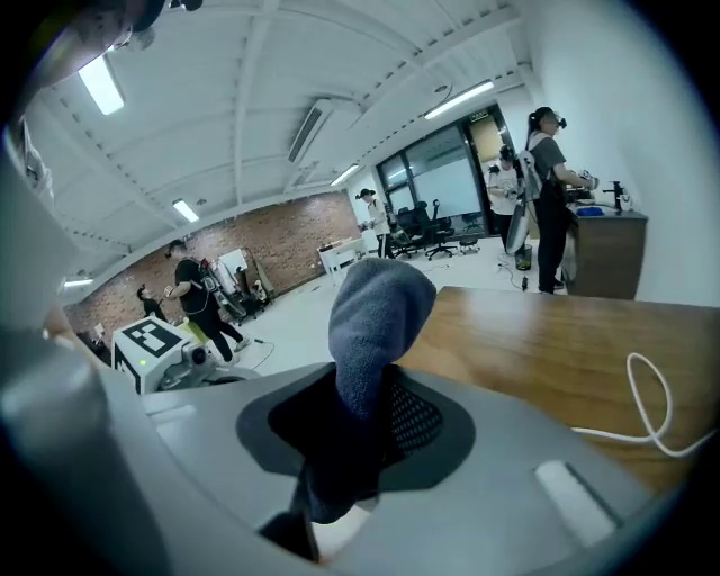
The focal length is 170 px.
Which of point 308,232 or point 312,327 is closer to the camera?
point 312,327

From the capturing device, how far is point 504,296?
0.305 metres

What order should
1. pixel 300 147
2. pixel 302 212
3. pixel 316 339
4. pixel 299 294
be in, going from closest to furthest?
pixel 316 339 < pixel 300 147 < pixel 299 294 < pixel 302 212

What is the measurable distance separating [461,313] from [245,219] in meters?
5.044

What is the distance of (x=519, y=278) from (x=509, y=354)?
2010 millimetres

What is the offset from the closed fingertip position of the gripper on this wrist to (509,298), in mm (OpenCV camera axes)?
(319, -20, 186)

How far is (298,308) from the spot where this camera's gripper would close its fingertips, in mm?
3132

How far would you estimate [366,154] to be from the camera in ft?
12.341

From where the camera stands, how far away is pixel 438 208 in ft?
12.301

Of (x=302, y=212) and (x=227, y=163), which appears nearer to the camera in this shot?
(x=227, y=163)

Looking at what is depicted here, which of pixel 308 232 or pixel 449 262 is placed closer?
pixel 449 262

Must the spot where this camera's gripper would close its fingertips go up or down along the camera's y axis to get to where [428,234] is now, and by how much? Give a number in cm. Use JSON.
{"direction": "up", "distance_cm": 95.4}

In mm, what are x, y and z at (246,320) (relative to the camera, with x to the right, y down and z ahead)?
(-2578, 836, 3378)

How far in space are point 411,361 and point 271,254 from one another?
15.624ft

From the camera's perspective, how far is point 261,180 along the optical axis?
10.503 feet

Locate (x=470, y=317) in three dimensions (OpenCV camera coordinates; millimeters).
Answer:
(215, 68, 298)

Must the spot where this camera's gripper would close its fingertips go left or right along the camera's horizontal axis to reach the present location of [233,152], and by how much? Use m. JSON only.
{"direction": "left", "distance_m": 2.067}

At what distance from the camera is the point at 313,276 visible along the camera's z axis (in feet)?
15.930

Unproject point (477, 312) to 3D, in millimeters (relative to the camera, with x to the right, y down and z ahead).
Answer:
(235, 59, 302)

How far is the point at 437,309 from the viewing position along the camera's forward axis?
1.196 feet

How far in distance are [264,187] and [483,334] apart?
488.4 cm

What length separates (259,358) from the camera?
5.959 feet

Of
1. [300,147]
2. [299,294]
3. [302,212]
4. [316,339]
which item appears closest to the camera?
[316,339]

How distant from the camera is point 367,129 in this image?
2.686 metres

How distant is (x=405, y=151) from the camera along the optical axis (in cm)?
363.6

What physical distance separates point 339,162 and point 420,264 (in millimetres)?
3278

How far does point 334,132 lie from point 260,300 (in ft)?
12.606
